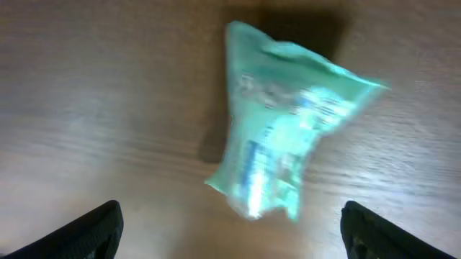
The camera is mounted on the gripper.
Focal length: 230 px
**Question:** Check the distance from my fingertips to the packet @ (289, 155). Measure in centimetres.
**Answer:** About 5.2 centimeters

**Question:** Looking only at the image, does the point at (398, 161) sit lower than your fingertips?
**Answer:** No

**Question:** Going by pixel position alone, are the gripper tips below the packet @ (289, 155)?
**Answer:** Yes

